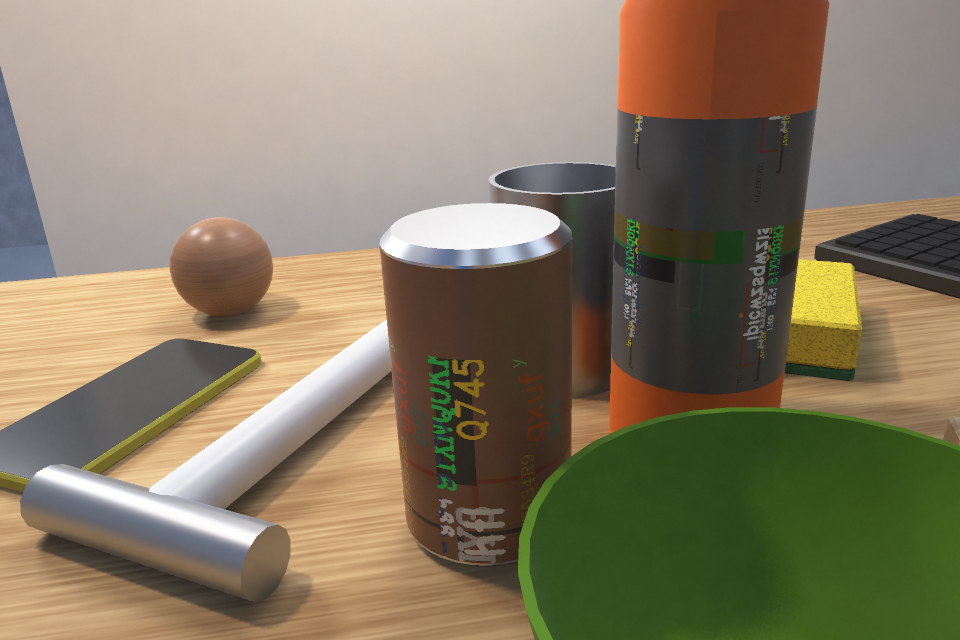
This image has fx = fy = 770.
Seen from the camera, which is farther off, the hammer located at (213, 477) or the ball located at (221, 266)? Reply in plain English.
Looking at the hammer located at (213, 477) and the ball located at (221, 266), the one further back is the ball.
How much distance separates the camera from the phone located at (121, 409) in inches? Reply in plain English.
From where the picture was taken, the phone located at (121, 409) is about 15.4 inches away.
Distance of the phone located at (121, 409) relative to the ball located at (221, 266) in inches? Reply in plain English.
The direct distance between the ball located at (221, 266) and the phone located at (121, 409) works out to 5.0 inches.
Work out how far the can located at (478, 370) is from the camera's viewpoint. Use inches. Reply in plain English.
The estimated depth of the can located at (478, 370) from the camera is 9.7 inches.
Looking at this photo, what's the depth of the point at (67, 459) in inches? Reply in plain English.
The point at (67, 459) sits 13.7 inches from the camera.
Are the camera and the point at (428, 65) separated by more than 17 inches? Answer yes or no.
Yes.
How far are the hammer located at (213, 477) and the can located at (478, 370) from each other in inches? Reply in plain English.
The estimated distance from the can located at (478, 370) to the hammer located at (213, 477) is 5.1 inches.
